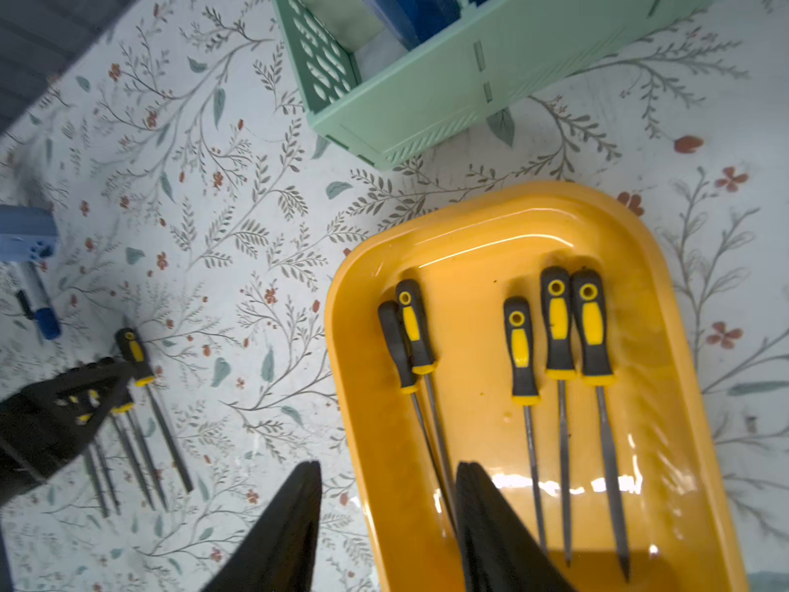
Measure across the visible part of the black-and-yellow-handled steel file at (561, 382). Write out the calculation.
True size ≈ 15.8 cm
Edge pixels: (554, 266), (572, 529)
Size in the image = √((572 − 554)² + (529 − 266)²) = 264 px
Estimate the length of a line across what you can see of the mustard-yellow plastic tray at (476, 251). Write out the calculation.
True size ≈ 16.7 cm
Edge pixels: (352, 456), (694, 373)
Size in the image = √((694 − 352)² + (456 − 373)²) = 352 px
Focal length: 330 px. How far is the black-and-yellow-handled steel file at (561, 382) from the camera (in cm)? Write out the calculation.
Depth = focal length × true size / size in the image = 330 × 15.8 / 264 = 19.8 cm
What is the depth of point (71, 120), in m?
0.40
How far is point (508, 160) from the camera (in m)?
0.21
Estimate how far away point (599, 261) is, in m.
0.19
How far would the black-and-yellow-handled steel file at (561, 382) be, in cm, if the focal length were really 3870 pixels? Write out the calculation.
Depth = focal length × true size / size in the image = 3870 × 15.8 / 264 = 231.6 cm
